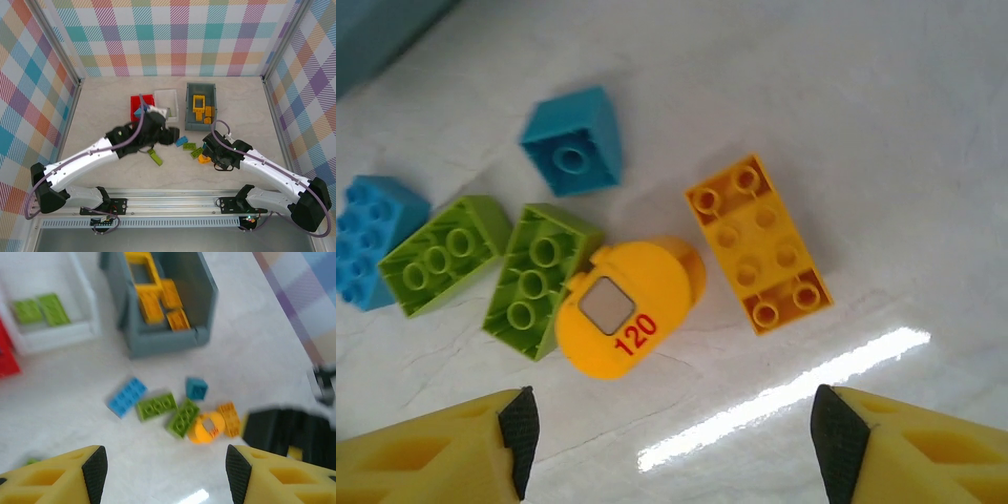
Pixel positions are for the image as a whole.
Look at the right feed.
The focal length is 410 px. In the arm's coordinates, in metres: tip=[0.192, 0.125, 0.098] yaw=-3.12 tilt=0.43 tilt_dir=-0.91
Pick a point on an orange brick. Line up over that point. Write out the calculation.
Orange brick: at (756, 242)
Going straight down, the gripper lands at: (727, 309)
Error right in the image: about 0.014 m
Error up in the image: about 0.032 m
Image right, in the arm's axes = (cos(yaw), sin(yaw)) = (cos(-3.12), sin(-3.12)) = (-1.000, -0.022)
Image up, in the arm's axes = (-sin(yaw), cos(yaw)) = (0.022, -1.000)
Move = error right * image right + error up * image up = 0.014 * (-1.000, -0.022) + 0.032 * (0.022, -1.000) = (-0.013, -0.032) m
Goal = tip + move = (0.192, 0.125) + (-0.013, -0.032) = (0.179, 0.093) m
Distance to move = sqrt((-0.013)^2 + (-0.032)^2) = 0.035 m
Lined up before the move (within 0.02 m)? 0.035 >= 0.02, so no
